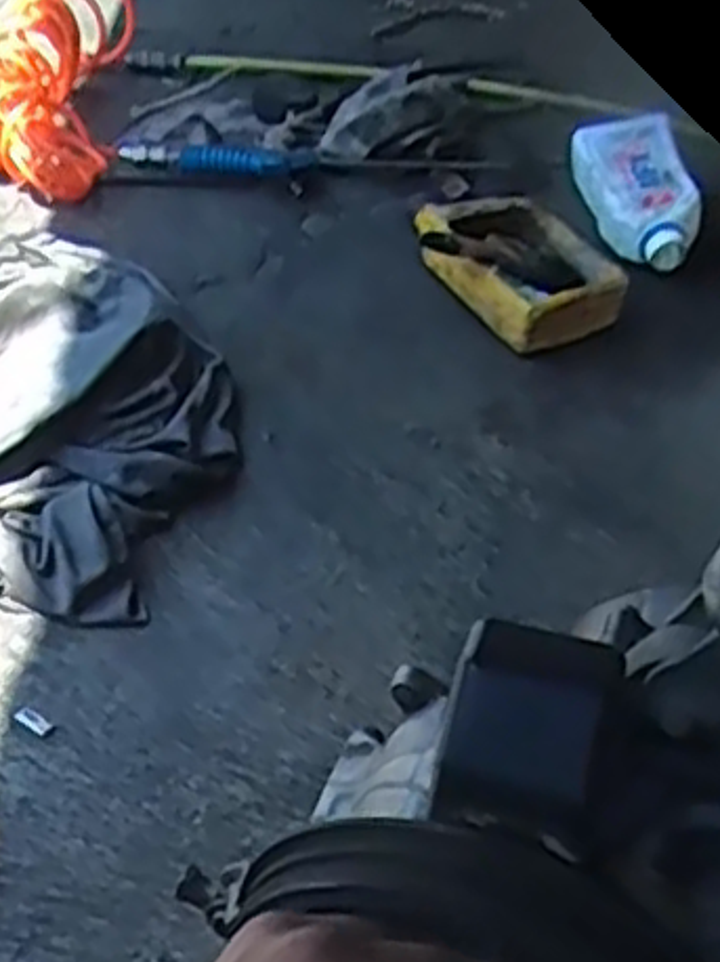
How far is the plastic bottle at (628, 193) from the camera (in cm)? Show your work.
Opposite edges: (606, 122), (674, 271)
Physical size ~ 16.6 cm
Size in pixels = sqrt((674 - 606)**2 + (271 - 122)**2) = 164 px
Focal length ~ 1220 px
Depth = focal length * physical size / size in pixels = 1220 * 16.6 / 164 = 123.5 cm
